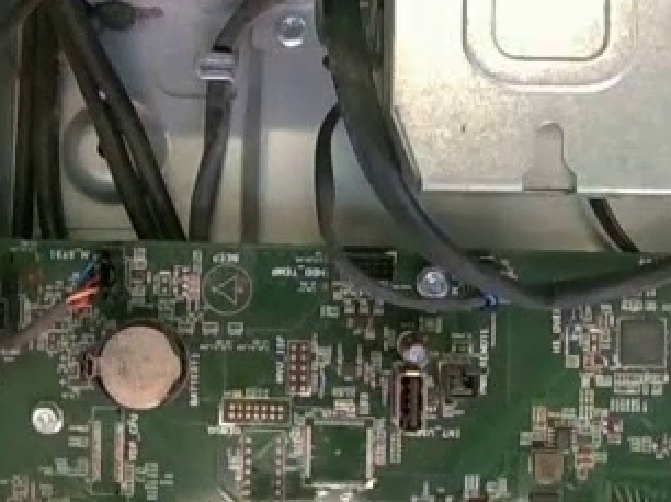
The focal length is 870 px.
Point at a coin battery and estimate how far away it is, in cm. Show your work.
Position in the image: (141, 364)
Edges: (110, 397), (173, 333)
Span in pixels = sqrt((173 - 110)^2 + (397 - 333)^2) = 90 px
Real span: about 2.2 cm
Depth = focal length * real span / span in pixels = 870 * 2.2 / 90 = 21.3 cm
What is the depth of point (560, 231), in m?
0.227
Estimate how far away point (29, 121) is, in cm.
23.1
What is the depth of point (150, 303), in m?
0.215
